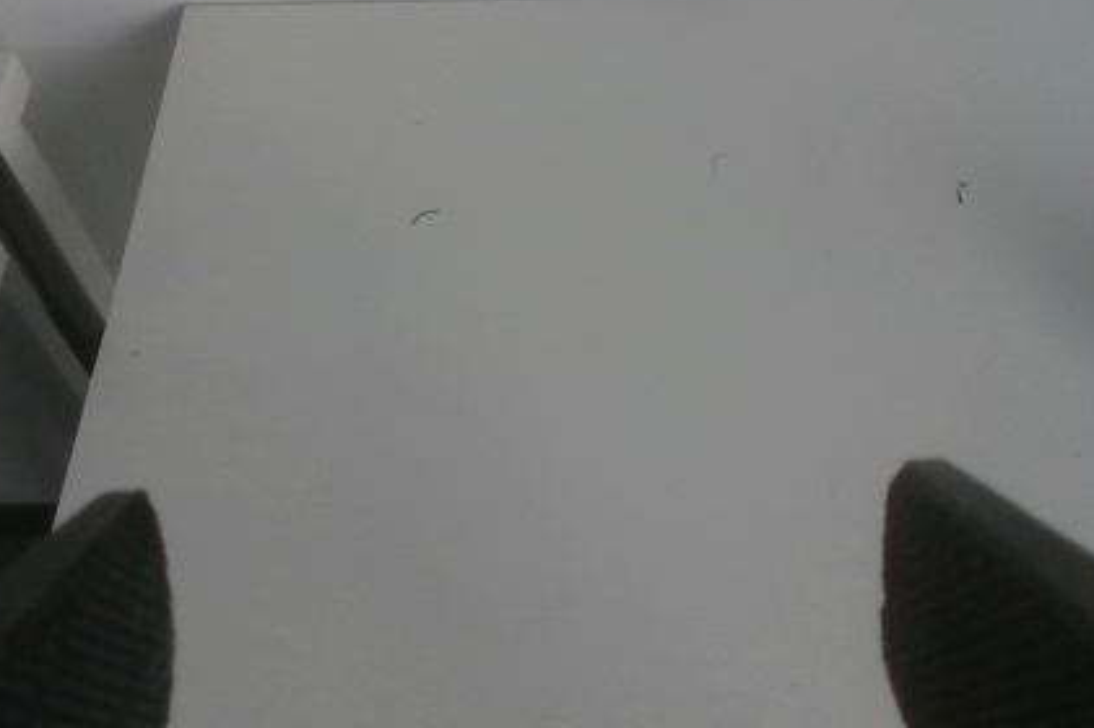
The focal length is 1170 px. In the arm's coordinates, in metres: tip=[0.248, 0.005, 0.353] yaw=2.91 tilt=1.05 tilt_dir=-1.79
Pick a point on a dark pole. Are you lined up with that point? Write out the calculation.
Dark pole: at (16, 230)
Going straight down, the gripper lands: below the picture
Gap right in the picture: about -0.202 m
Gap up in the picture: about 0.250 m
Picture right, in the arm's axes = (cos(yaw), sin(yaw)) = (cos(2.91), sin(2.91)) = (-0.973, 0.230)
Picture up, in the arm's axes = (-sin(yaw), cos(yaw)) = (-0.230, -0.973)
Move = gap right * picture right + gap up * picture up = -0.202 * (-0.973, 0.230) + 0.250 * (-0.230, -0.973) = (0.139, -0.290) m
New position = tip + move = (0.248, 0.005) + (0.139, -0.290) = (0.387, -0.285) m
Distance to move = sqrt(0.139^2 + (-0.290)^2) = 0.322 m
Lined up (within 0.02 m)? 0.322 >= 0.02, so no
